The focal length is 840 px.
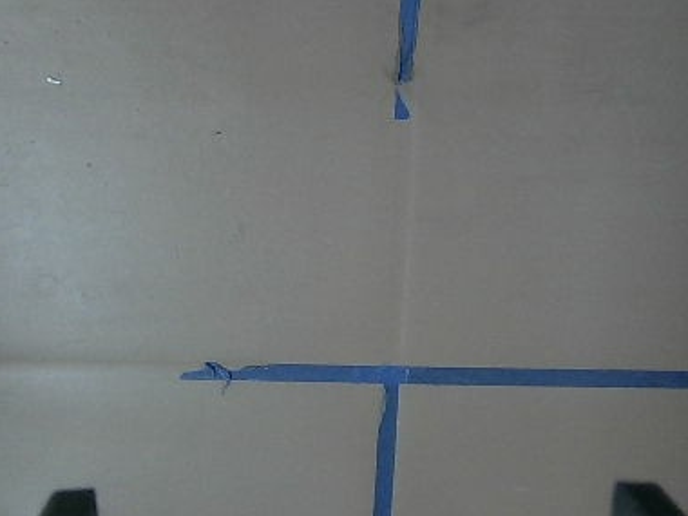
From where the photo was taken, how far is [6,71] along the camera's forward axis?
402mm

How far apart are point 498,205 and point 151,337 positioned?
7.69 inches

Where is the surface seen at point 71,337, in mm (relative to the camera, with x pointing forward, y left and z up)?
(446, 146, -43)

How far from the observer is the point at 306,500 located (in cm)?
48.3

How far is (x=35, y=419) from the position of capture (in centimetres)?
45.9

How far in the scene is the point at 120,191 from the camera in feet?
1.390

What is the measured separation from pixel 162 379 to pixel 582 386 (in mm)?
227

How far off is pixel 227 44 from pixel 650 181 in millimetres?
225

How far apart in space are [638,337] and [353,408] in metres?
0.156

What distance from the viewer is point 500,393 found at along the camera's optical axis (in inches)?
18.47

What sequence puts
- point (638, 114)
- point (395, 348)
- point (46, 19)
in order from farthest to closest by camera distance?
point (395, 348)
point (638, 114)
point (46, 19)

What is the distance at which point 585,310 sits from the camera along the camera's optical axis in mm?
458

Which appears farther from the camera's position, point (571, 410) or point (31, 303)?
point (571, 410)

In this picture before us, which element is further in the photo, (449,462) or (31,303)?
(449,462)

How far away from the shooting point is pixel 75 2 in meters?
0.395

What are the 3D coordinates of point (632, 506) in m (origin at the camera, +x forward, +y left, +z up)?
(0.143, -0.047, -0.040)

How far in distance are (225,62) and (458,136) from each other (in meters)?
0.123

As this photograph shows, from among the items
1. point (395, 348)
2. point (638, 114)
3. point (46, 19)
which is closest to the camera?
point (46, 19)

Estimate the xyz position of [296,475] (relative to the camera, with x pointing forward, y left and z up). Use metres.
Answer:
(0.477, 0.027, -0.121)

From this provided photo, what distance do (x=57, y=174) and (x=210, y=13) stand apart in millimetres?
113

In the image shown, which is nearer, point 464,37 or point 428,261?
point 464,37

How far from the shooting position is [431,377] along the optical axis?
1.523ft

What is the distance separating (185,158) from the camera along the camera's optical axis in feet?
1.380
